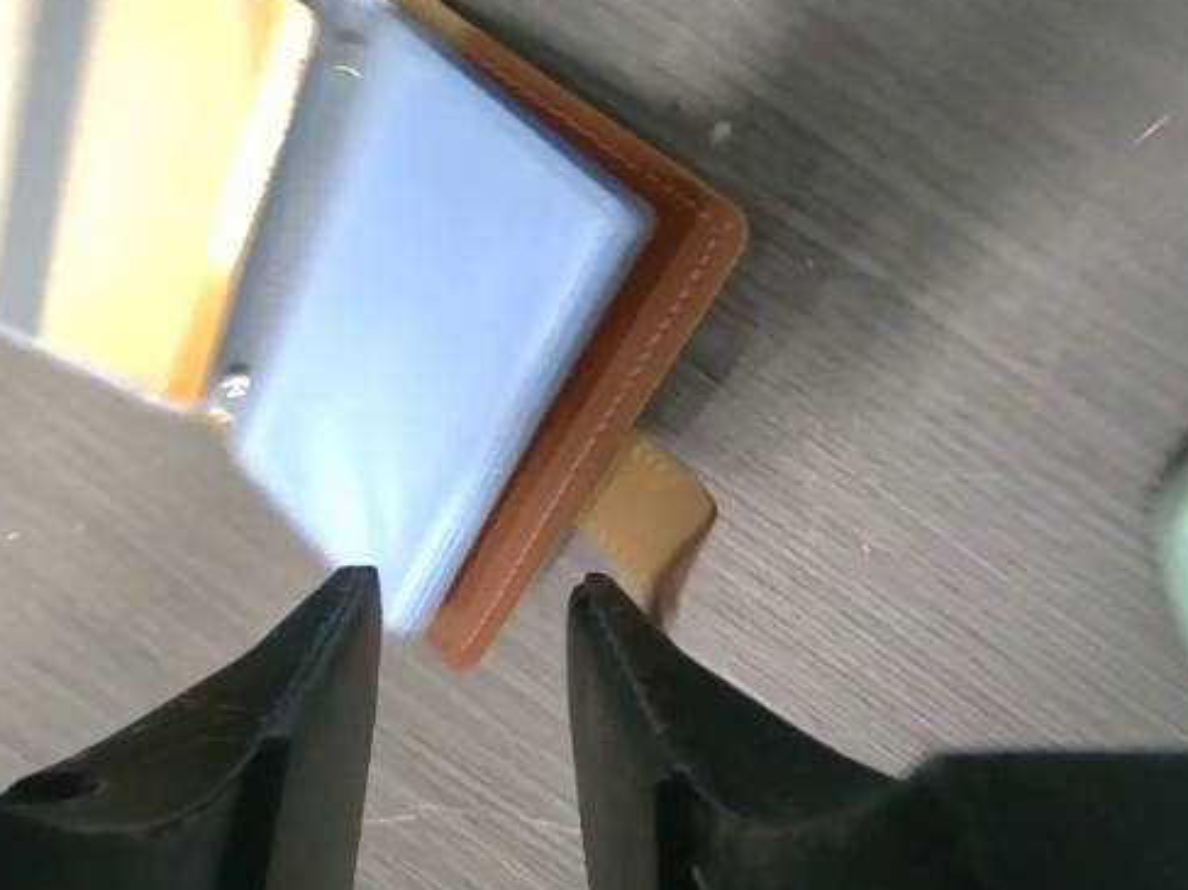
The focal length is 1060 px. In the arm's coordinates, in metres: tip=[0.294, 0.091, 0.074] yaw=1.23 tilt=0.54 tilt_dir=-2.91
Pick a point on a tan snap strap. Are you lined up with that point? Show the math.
Tan snap strap: pixel (647, 513)
Going straight down, the gripper lands at: (533, 489)
Offset right in the picture: about 0.017 m
Offset up in the picture: about -0.011 m
Picture right, in the arm's axes = (cos(yaw), sin(yaw)) = (cos(1.23), sin(1.23)) = (0.334, 0.942)
Picture up, in the arm's axes = (-sin(yaw), cos(yaw)) = (-0.942, 0.334)
Move = offset right * picture right + offset up * picture up = 0.017 * (0.334, 0.942) + (-0.011) * (-0.942, 0.334) = (0.016, 0.012) m
New position = tip + move = (0.294, 0.091) + (0.016, 0.012) = (0.310, 0.103) m
Distance to move = sqrt(0.016^2 + 0.012^2) = 0.02000 m
Lined up (within 0.02 m)? 0.02000 >= 0.02, so no
